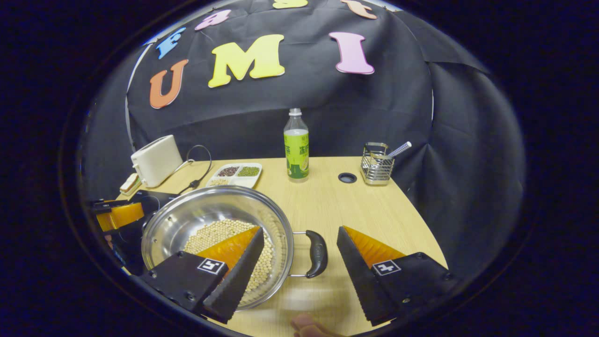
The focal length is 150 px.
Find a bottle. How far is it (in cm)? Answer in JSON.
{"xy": [296, 129], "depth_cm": 33.8}
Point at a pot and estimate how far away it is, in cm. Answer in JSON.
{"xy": [219, 202], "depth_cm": 26.0}
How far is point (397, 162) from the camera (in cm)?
65.6
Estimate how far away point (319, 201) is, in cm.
33.7
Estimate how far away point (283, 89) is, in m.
0.521
